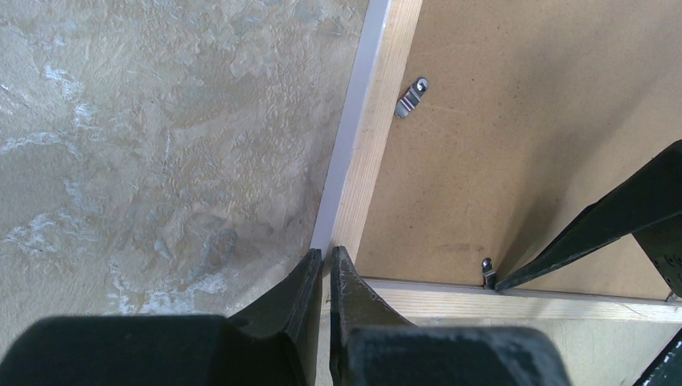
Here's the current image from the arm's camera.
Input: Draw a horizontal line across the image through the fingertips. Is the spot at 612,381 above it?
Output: No.
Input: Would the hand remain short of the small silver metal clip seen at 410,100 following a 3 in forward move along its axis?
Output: No.
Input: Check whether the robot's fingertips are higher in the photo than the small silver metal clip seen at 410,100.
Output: No.
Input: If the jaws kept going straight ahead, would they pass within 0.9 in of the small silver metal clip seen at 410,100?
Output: No.
